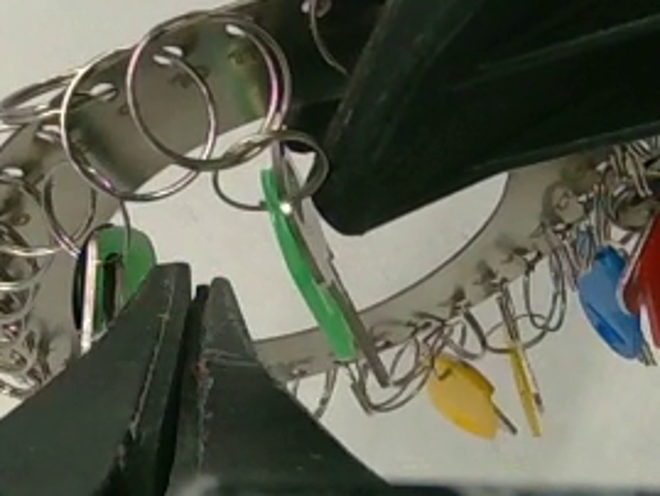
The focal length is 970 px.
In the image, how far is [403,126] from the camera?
0.14 meters

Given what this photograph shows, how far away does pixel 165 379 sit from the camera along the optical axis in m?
0.10

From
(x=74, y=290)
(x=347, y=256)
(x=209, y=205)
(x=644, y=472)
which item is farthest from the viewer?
(x=209, y=205)

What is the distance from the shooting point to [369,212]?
0.526ft

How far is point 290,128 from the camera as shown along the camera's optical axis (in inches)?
6.01

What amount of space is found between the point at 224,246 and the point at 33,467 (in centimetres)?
46.6

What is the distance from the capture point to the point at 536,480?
43.4cm

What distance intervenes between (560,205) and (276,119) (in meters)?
0.09

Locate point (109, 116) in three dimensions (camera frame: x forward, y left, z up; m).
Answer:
(0.148, 0.035, 0.021)

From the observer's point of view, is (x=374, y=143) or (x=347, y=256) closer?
(x=374, y=143)

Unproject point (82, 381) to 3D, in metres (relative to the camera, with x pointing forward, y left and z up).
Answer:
(0.097, 0.025, -0.014)

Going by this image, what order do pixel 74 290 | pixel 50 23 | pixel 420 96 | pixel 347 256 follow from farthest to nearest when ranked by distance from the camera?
pixel 50 23 > pixel 347 256 > pixel 74 290 > pixel 420 96

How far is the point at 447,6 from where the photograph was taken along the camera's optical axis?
12.1 cm

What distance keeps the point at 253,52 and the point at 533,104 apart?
0.04 m

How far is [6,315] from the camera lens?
6.78 inches

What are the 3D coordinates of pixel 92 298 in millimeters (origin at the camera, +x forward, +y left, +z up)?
(165, 41, -9)

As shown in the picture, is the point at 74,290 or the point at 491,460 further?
the point at 491,460

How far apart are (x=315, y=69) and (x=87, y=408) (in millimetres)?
74

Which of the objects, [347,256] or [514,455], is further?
[347,256]

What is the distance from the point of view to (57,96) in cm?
15.1

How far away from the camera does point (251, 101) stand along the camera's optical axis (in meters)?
0.15

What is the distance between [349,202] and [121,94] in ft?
0.13

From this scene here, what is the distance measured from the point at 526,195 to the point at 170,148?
0.09m
